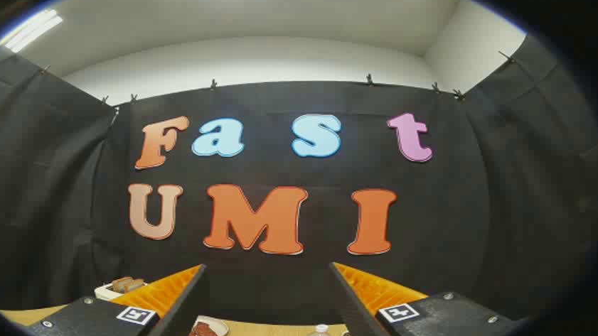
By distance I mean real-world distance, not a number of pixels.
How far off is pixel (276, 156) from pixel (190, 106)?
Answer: 452mm.
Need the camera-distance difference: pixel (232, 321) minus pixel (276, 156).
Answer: -236mm.
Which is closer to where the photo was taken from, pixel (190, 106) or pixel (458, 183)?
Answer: Pixel (458, 183).
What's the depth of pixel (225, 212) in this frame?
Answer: 711mm.
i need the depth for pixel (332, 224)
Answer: 689mm.
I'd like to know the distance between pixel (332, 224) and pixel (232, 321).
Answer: 463mm.
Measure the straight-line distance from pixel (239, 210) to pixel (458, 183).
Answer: 795mm.
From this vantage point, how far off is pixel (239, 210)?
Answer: 710mm.
